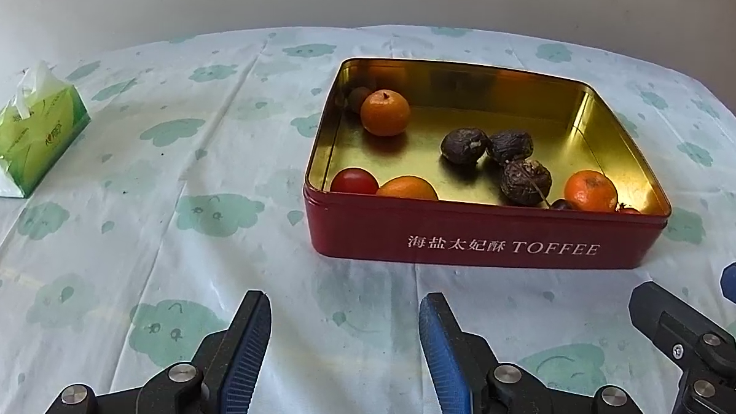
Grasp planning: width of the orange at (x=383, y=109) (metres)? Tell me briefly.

Approximately 0.040 m.

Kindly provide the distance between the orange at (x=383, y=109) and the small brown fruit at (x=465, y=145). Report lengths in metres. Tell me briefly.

Straight line: 0.071 m.

